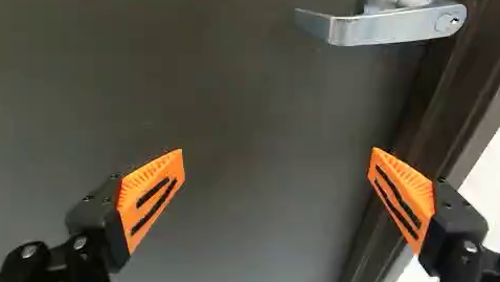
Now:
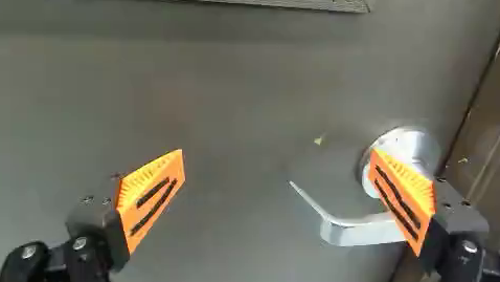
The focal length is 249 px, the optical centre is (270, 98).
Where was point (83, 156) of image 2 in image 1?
out of view
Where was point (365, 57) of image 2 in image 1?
out of view
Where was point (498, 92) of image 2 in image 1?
out of view
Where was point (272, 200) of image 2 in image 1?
[278, 42]
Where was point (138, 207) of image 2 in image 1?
on the gripper
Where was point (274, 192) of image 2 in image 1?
[280, 32]
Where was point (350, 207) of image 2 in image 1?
[354, 51]
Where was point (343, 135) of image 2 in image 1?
out of view
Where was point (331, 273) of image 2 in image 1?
[337, 129]
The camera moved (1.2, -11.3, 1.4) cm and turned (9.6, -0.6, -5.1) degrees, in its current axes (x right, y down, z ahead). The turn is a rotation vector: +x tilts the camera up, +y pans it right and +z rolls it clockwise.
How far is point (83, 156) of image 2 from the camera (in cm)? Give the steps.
Match in image 1: out of view, so can't triangulate
Depth by eye ~ 19.1 cm
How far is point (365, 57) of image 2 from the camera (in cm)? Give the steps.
Match in image 1: out of view, so can't triangulate
Depth by eye ~ 20.4 cm
